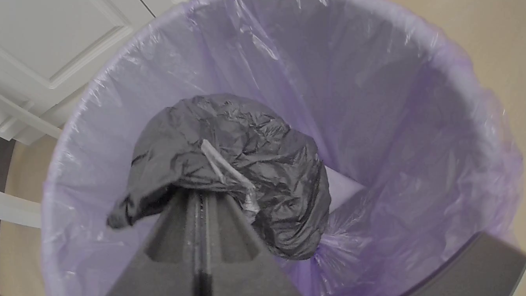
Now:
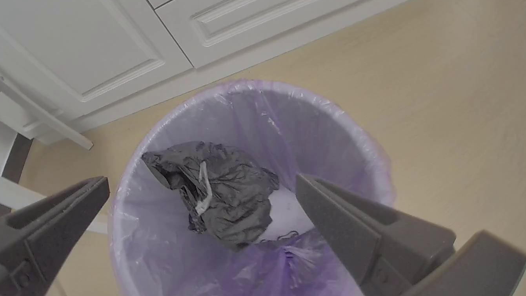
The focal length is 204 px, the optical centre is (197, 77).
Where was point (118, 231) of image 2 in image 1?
[48, 227]
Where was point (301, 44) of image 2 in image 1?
out of view
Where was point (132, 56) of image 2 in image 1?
[96, 26]
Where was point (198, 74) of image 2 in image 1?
hidden
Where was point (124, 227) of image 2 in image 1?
[55, 221]
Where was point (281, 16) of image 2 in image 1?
out of view
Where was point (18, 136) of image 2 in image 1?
out of view
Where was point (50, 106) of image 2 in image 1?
[20, 98]
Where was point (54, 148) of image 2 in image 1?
[34, 147]
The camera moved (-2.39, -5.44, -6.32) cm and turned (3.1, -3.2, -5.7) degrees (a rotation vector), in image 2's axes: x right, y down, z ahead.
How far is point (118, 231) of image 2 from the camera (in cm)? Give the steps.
Match in image 1: (48, 227)
Lens distortion: too large to triangulate
Estimated depth ≈ 15.4 cm
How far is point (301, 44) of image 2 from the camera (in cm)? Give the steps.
Match in image 1: out of view, so can't triangulate
Estimated depth ≈ 48.8 cm
